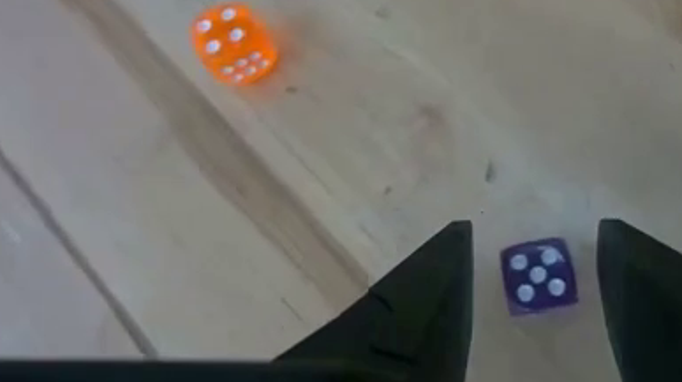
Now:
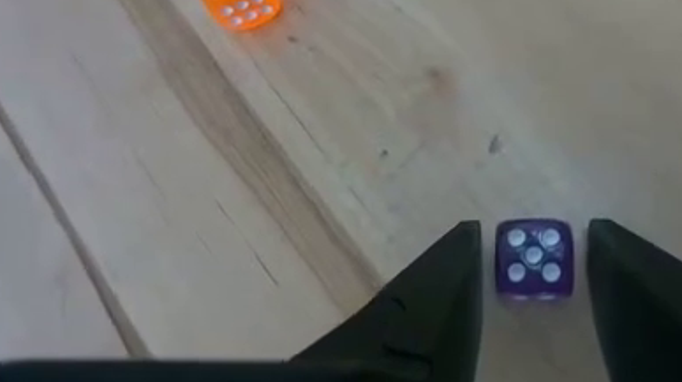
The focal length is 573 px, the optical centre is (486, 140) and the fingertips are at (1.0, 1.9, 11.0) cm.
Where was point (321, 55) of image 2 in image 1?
[320, 102]
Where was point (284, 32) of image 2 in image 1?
[283, 83]
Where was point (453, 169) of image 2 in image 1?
[454, 200]
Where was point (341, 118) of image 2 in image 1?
[345, 161]
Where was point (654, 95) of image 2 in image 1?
[635, 114]
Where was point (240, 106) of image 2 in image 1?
[251, 159]
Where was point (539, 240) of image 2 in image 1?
[541, 259]
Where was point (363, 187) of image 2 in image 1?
[373, 224]
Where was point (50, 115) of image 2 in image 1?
[73, 185]
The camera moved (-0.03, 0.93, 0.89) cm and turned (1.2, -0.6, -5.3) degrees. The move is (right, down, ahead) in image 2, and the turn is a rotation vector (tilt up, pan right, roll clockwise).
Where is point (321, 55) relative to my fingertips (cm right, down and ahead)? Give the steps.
In image 1: (320, 102)
Lens distortion: small
With the camera's turn undone = (320, 102) rotated by (-1.2, 0.6, 5.3) degrees = (330, 99)
Disparity in y = 99 − 55 = 44 px
Pixels from centre = 99 − 140 = -41 px
Depth = (focal length × move down − pixels from centre × move ahead) ÷ disparity = (573 × 0.93 − (-41) × 0.89) ÷ 44 = (532.89 − (-36.49)) ÷ 44 = 569.38 ÷ 44 = 12.9 cm
Right of the camera = (x − centre x) × depth ÷ focal length = (321 − 486) × 12.9 ÷ 573 = -3.7 cm
Down from the camera = (y − centre y) × depth ÷ focal length = (55 − 140) × 12.9 ÷ 573 = -1.9 cm
From the fingertips = (right, down, depth) − fingertips = (-3.7, -1.9, 12.9) − (1.0, 1.9, 11.0) = (-4.7, -3.8, 1.9) cm
Between the fingers? no
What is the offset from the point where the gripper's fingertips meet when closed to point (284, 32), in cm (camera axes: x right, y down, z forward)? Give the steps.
In image 1: (283, 83)
Lens distortion: small
With the camera's turn undone = (283, 83) rotated by (-1.2, 0.6, 5.3) degrees = (296, 77)
Disparity in y = 77 − 32 = 45 px
Pixels from centre = 77 − 140 = -63 px
Depth = (focal length × move down − pixels from centre × move ahead) ÷ disparity = (573 × 0.93 − (-63) × 0.89) ÷ 45 = (532.89 − (-56.07)) ÷ 45 = 588.96 ÷ 45 = 13.1 cm
Right of the camera = (x − centre x) × depth ÷ focal length = (284 − 486) × 13.1 ÷ 573 = -4.6 cm
Down from the camera = (y − centre y) × depth ÷ focal length = (32 − 140) × 13.1 ÷ 573 = -2.5 cm
From the fingertips = (right, down, depth) − fingertips = (-4.6, -2.5, 13.1) − (1.0, 1.9, 11.0) = (-5.6, -4.4, 2.1) cm
Between the fingers? no
